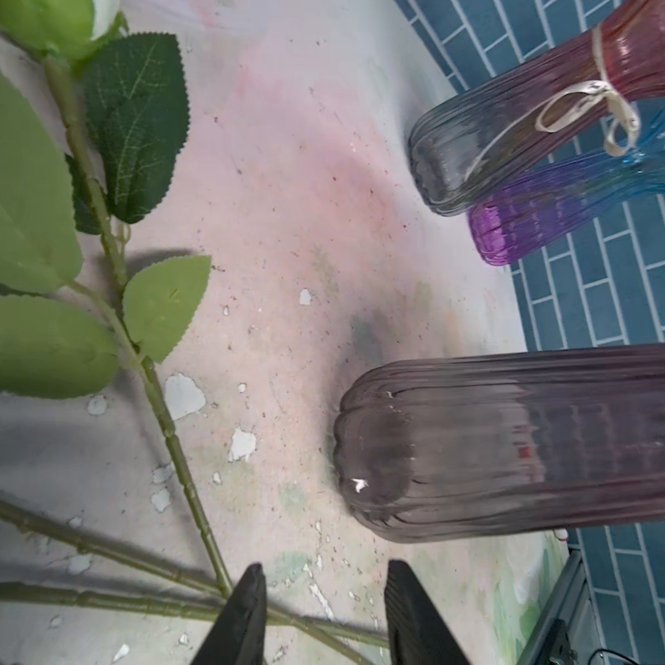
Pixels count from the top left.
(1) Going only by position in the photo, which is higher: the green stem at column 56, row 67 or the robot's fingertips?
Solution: the green stem at column 56, row 67
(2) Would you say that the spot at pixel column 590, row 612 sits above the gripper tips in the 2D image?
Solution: no
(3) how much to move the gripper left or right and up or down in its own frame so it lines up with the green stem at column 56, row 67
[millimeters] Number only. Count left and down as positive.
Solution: (90, -115)
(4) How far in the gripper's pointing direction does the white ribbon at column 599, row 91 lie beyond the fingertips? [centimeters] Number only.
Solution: 29.4
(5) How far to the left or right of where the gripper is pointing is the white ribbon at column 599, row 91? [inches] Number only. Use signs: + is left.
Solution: -8.8
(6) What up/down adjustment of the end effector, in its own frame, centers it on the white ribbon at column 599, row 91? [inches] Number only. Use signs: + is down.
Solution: -5.4
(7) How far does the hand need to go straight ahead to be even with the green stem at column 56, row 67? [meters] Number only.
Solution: 0.097
